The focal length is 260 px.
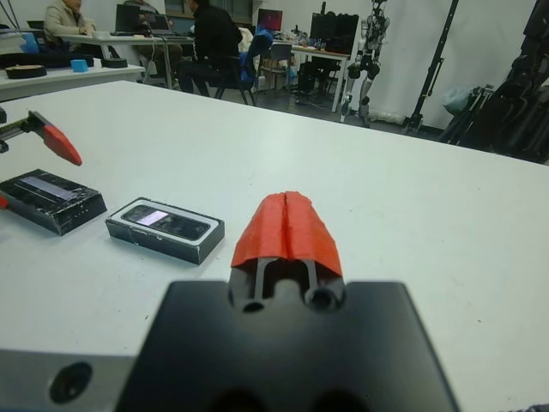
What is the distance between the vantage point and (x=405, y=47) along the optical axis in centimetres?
274.4

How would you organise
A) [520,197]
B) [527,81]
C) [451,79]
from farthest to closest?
[451,79] → [527,81] → [520,197]

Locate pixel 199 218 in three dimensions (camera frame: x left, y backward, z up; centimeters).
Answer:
(8.6, -26.4, 0.4)

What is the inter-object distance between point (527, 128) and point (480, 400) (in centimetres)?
220.3

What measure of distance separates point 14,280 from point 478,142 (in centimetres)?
228.3

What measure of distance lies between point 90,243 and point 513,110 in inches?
85.48

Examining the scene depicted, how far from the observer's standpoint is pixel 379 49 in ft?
8.451

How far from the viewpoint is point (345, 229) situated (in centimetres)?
30.5

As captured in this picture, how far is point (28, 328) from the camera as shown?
17.9cm

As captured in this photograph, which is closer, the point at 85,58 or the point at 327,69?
the point at 85,58

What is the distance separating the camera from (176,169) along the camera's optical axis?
0.383m

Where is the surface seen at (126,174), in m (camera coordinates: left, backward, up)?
(0.219, -0.358, 0.067)

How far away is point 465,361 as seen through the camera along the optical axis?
7.48 inches

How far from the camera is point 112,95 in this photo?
2.200ft

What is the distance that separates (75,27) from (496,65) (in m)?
3.905

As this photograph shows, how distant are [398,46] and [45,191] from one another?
11.391 ft

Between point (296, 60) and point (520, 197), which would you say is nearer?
point (520, 197)

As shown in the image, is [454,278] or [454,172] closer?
[454,278]

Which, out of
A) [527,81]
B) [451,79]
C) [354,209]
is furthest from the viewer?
[451,79]

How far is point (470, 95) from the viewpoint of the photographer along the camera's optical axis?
2562 mm

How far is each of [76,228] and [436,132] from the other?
3.583m

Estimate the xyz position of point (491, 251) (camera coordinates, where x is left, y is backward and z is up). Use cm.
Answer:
(-24.5, -29.8, -3.4)

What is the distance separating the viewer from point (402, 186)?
15.98 inches
